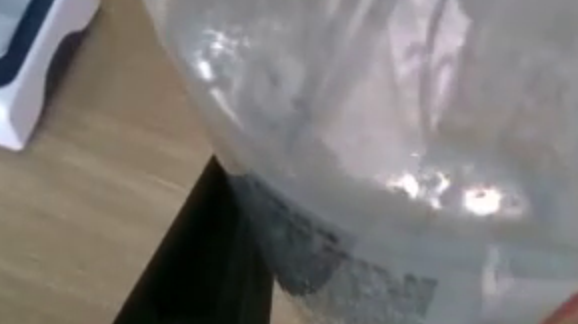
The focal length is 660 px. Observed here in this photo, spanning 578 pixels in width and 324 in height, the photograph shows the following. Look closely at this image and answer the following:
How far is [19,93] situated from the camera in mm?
361

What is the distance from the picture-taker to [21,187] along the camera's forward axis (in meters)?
0.40

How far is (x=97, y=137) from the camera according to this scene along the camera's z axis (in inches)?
16.49

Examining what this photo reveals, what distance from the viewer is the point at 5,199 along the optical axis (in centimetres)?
40.1

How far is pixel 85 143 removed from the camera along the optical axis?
1.367 ft

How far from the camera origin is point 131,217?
0.41m

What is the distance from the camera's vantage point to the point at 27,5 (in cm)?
36.7

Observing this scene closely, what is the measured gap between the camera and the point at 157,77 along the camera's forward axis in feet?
1.43

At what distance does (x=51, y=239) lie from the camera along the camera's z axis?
0.40 m
